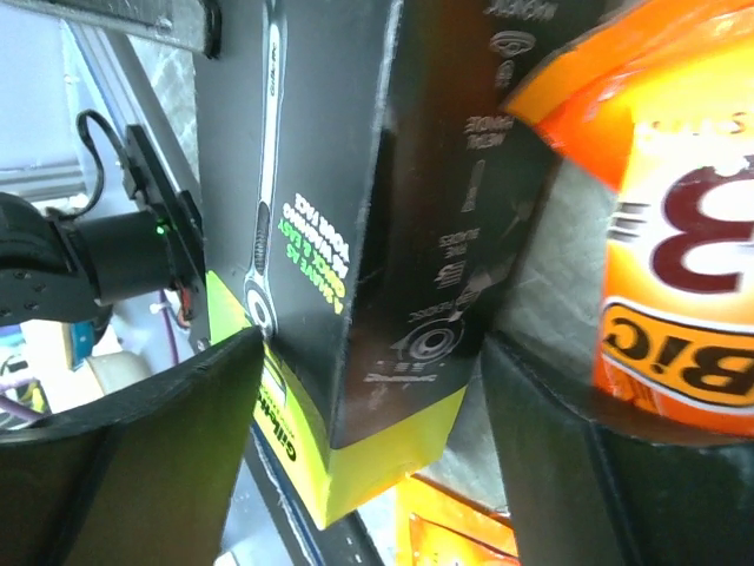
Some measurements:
[request] If the orange pack at [672, 236] were slid right in the camera's view with the gripper held still, would the two get closer?
[1] yes
[2] no
[reply] 2
[request] Relative to the orange pack at [672, 236], is steering to the right a move toward or away from it?
[1] away from
[2] toward
[reply] 2
